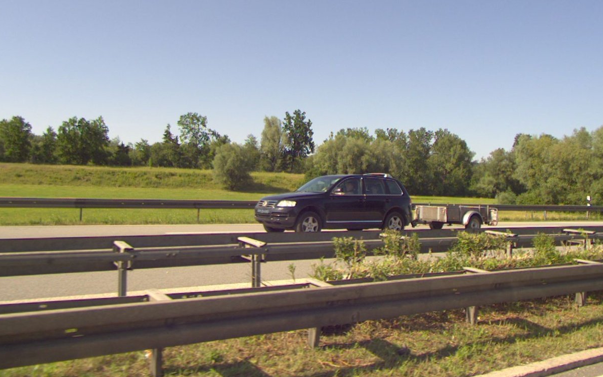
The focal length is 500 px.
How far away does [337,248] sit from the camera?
17.5 feet

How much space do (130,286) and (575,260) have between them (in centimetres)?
540

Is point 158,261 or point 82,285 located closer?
point 158,261

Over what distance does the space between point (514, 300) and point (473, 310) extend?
31.6 inches

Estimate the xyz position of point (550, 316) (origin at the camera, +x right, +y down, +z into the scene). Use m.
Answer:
(2.72, 1.34, 5.62)

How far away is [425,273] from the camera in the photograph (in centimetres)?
508

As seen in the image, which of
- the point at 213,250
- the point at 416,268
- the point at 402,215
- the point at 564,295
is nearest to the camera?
the point at 213,250

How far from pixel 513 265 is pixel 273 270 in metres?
3.17

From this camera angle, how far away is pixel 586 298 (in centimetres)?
643

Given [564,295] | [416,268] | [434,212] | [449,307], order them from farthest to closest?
[434,212] > [564,295] > [449,307] > [416,268]

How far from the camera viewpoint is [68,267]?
429 cm

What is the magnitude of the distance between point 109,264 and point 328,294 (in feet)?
6.31

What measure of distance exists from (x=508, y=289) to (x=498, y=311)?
2.14ft

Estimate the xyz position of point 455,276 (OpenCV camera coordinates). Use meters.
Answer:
(1.37, 0.76, 4.56)

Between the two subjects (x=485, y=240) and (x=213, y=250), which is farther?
(x=485, y=240)

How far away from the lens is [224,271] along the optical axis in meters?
6.94

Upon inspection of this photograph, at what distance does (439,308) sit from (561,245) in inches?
114

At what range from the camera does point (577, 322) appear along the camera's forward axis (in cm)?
546

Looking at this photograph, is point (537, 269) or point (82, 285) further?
point (82, 285)

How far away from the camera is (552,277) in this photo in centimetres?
552

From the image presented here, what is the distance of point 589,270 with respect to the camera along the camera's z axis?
5.96 metres

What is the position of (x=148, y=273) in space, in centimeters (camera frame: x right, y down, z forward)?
(-209, 111, 662)

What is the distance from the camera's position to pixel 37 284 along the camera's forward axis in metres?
5.65
